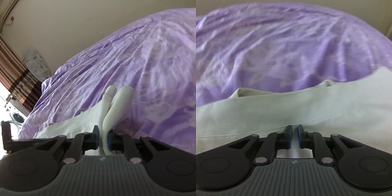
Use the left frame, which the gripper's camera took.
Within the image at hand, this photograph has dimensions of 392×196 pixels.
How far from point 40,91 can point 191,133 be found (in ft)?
6.741

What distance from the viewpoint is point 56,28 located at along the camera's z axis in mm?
1472

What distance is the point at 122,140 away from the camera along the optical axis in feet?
0.283

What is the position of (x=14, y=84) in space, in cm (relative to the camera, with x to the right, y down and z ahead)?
(-128.4, -21.4, 135.8)

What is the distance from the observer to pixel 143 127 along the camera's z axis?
0.219m

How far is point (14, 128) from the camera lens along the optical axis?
2.003m

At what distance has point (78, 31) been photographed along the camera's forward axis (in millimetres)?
1505

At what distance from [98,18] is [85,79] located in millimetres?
1349

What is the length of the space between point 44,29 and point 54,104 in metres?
1.626

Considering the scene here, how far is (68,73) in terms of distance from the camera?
716 mm

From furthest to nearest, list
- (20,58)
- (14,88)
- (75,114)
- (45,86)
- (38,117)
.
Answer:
(20,58) → (14,88) → (45,86) → (38,117) → (75,114)

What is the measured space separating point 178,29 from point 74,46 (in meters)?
1.620

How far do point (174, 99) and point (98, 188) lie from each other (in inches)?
9.24

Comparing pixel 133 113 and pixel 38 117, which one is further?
pixel 38 117

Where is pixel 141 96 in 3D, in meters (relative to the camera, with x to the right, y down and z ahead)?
(0.111, -0.006, 0.274)

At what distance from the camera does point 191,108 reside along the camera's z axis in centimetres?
16.1

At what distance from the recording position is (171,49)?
29.3cm

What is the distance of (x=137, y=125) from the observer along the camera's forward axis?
23.3cm

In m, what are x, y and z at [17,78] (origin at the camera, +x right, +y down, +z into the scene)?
(-1.291, -0.319, 1.445)

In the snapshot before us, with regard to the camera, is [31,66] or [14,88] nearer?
[14,88]

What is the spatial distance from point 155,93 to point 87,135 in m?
0.217

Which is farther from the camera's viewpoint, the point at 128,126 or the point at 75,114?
the point at 75,114

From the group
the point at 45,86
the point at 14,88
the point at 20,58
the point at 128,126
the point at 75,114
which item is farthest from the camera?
the point at 20,58
